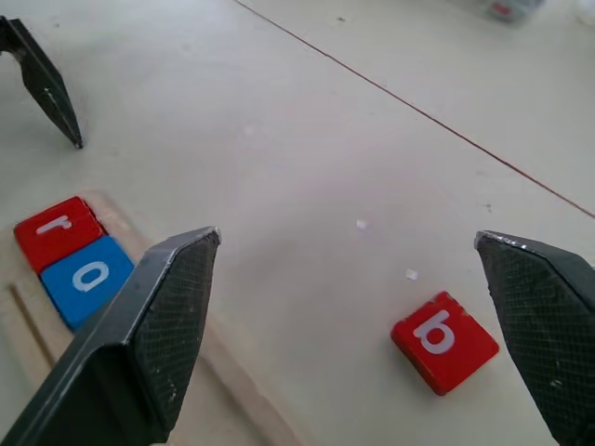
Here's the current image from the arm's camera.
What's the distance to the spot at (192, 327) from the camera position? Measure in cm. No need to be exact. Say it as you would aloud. eight centimetres
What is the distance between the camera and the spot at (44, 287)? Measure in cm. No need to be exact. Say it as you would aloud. sixteen centimetres
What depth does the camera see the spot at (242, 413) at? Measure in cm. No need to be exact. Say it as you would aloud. fourteen centimetres
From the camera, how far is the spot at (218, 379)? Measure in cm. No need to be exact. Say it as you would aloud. fourteen centimetres
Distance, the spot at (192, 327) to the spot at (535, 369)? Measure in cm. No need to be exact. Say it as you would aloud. seven centimetres
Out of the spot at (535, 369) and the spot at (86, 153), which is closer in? the spot at (535, 369)
